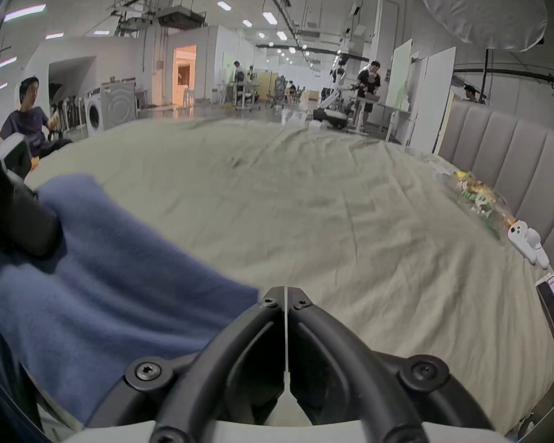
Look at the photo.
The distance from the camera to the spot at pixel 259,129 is 0.75 metres.
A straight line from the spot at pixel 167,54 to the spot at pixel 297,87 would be 4.96 metres long.
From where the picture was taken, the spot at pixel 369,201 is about 0.35 metres away.
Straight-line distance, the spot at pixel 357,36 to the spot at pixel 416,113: 4.78 metres.
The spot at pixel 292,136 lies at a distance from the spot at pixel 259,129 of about 0.15 metres.
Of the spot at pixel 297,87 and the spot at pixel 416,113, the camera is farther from the spot at pixel 297,87.
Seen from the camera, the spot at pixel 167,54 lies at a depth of 4.65 metres.
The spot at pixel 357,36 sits 4.32 metres from the camera.
